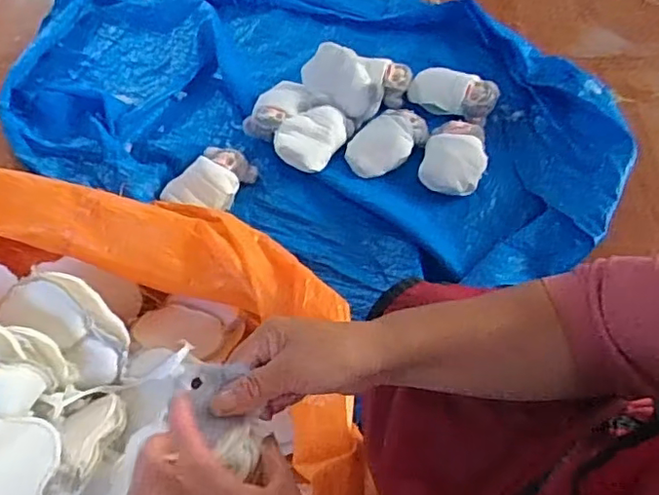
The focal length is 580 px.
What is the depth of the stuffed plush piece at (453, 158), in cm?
114.1
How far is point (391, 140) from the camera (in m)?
1.153
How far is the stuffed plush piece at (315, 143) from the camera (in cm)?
119.3
